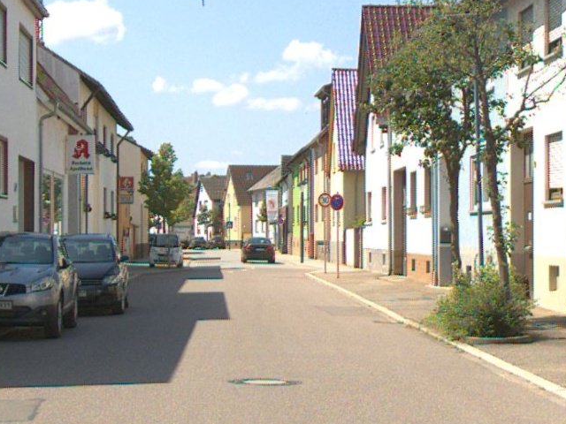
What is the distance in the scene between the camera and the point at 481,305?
21115 mm

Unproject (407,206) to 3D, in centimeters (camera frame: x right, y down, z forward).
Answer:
(416, -18, 4781)

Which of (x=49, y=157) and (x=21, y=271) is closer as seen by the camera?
(x=21, y=271)

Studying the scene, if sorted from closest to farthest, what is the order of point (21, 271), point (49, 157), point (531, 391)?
point (531, 391) < point (21, 271) < point (49, 157)

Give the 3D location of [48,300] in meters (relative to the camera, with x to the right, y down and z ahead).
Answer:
(-3.61, 1.31, 21.96)

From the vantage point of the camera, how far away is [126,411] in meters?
12.2

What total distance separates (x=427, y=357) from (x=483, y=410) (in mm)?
5579

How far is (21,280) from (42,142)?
1953cm

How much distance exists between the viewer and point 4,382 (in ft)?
49.9

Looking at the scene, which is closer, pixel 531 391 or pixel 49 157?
pixel 531 391

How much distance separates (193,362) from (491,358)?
12.6 ft

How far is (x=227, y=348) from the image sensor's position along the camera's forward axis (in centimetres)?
1940

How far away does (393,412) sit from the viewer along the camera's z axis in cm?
1225

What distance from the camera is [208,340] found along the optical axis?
68.3 ft

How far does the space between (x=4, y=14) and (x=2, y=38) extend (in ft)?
1.82

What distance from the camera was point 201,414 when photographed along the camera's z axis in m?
11.9

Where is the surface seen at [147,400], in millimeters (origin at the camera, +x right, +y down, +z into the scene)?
(-1240, 1650, 13046)

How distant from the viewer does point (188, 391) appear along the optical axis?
13701 mm

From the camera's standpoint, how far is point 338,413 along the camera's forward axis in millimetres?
12187

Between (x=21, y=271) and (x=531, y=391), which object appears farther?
(x=21, y=271)

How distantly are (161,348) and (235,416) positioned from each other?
786 cm

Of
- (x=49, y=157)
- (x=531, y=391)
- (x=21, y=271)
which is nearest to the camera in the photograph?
(x=531, y=391)

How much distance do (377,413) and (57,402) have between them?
120 inches
